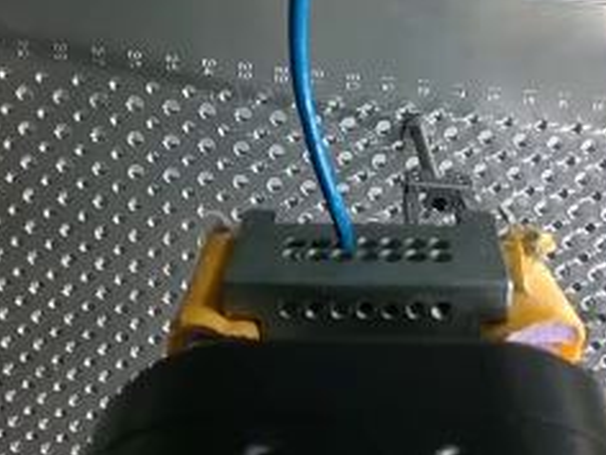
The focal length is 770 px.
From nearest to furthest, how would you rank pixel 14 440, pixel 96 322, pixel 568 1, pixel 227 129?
pixel 568 1 → pixel 227 129 → pixel 96 322 → pixel 14 440

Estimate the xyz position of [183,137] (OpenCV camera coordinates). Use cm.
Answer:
(-6.8, -5.1, 44.6)

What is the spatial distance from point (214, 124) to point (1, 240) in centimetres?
14.9

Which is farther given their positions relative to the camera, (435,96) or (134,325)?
(134,325)

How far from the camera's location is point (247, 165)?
0.450 m

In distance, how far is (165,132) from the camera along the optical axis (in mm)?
445

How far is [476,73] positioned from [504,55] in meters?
0.018

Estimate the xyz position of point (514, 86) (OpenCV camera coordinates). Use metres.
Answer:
(0.119, -0.080, 0.424)

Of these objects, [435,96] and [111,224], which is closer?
[435,96]

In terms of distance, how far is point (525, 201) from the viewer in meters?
0.450

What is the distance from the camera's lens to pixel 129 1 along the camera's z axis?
16.44 inches

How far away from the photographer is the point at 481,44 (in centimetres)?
41.6

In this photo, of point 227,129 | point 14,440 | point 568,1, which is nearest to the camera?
point 568,1

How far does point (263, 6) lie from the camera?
414mm

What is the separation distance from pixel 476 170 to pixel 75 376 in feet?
0.946

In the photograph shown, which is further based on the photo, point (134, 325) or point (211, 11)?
point (134, 325)

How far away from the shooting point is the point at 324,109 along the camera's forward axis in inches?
17.17

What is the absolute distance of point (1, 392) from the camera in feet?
1.708

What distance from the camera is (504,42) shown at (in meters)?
0.414

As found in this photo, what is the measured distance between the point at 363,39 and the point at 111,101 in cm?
14.5

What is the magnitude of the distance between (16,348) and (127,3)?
0.232 meters

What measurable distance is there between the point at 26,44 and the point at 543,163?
29.6cm

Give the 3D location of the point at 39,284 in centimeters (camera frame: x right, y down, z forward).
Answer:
(-16.1, 3.5, 49.1)
